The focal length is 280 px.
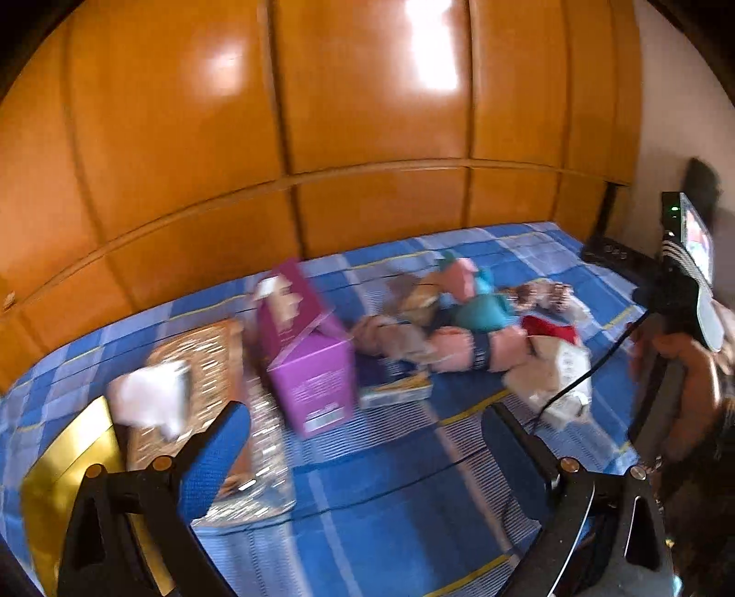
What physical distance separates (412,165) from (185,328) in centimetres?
51.3

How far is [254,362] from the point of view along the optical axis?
0.230m

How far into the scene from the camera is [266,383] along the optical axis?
227 millimetres

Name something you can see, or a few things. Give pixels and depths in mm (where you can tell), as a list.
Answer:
- ornate tissue box (202,381): 192 mm
- open purple cardboard box (308,363): 202 mm
- shiny gold box (69,469)

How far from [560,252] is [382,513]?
64.5 centimetres

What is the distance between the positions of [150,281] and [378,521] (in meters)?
0.553

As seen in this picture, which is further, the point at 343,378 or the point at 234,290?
the point at 234,290

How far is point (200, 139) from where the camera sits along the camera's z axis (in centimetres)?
32.8

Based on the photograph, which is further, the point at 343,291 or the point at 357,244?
the point at 357,244

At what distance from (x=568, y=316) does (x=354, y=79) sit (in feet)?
1.741

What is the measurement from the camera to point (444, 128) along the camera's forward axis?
45.9 cm

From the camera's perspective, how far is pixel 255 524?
194 millimetres

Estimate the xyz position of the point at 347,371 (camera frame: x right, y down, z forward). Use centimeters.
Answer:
(-1.5, 4.2, 23.1)

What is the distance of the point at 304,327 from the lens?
18.9cm

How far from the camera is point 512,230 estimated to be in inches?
24.19

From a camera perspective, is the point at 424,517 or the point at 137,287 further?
the point at 137,287

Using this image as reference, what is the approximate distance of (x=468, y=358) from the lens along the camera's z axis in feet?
1.004

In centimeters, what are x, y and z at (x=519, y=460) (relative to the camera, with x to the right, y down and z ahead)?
(4.9, 4.5, 7.3)
